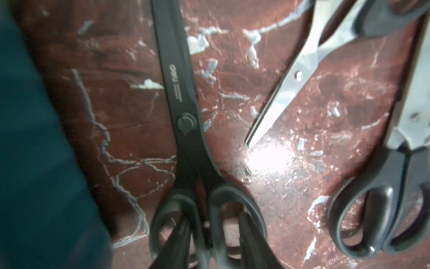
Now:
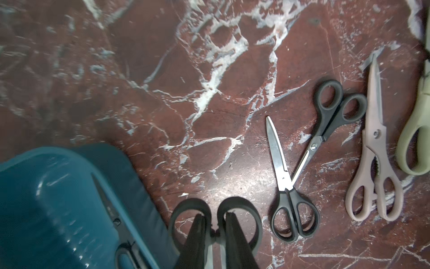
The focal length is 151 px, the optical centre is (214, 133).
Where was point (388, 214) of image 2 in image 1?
out of view
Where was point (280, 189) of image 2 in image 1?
[390, 143]
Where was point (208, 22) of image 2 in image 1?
out of view
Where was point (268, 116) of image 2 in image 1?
out of view
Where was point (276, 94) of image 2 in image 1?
out of view
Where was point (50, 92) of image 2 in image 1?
out of view
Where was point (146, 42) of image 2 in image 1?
out of view
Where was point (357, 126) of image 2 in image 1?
out of view
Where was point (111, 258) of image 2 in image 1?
out of view
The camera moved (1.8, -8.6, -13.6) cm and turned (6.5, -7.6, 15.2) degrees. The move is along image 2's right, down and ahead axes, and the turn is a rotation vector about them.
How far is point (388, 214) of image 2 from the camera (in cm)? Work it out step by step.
Same point in image 1: out of view, so can't triangulate
Depth ~ 21.8 cm
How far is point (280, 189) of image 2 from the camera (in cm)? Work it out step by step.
Same point in image 1: (390, 143)
Lens distortion: small
With the camera's turn undone = (390, 143) rotated by (-6.5, 7.6, -15.2) degrees = (443, 105)
Parallax in x = 443 - 280 = 163 px
Pixels from centre = 443 - 214 = 229 px
Depth = (focal length * move right - pixels from centre * move ahead) / parallax = (151 * 1.8 - 229 * (-13.6)) / 163 = (271.8 - (-3114.4)) / 163 = 3386.2 / 163 = 20.8 cm
